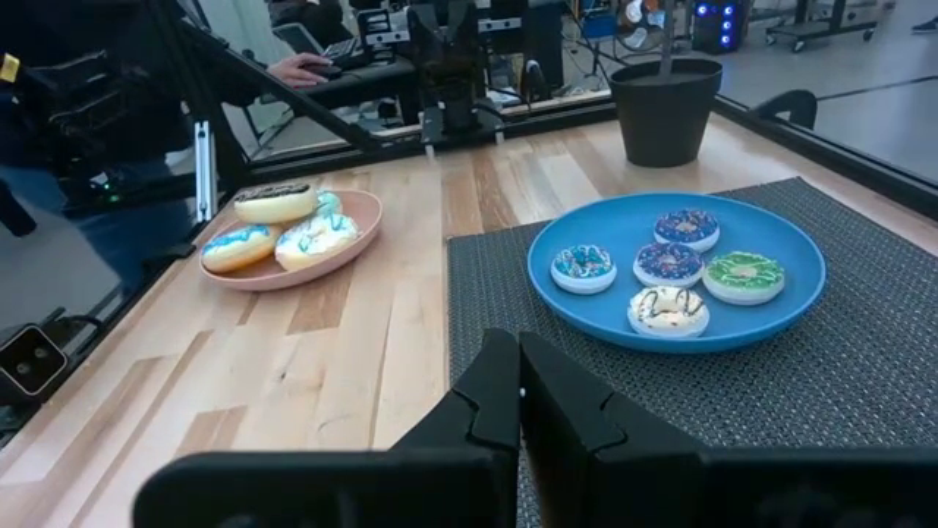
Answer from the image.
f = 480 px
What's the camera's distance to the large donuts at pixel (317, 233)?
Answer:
44.4 centimeters
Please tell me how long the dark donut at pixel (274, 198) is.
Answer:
8.0 centimeters
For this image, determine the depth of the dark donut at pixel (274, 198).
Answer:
46.7 centimeters
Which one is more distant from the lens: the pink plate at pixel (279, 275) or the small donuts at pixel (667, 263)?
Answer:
The pink plate
